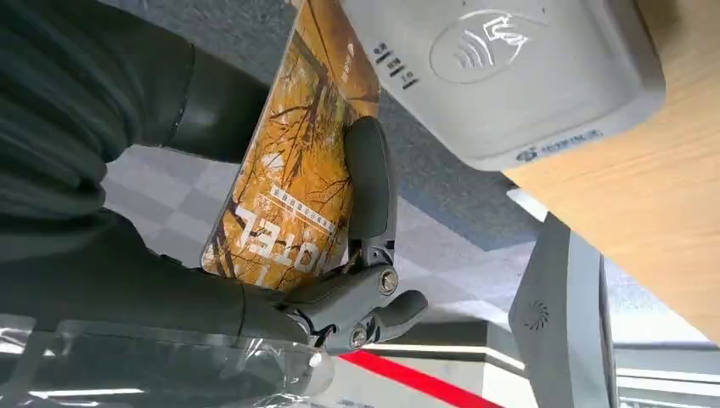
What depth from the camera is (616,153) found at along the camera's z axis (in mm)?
205

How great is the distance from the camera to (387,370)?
79.2 cm
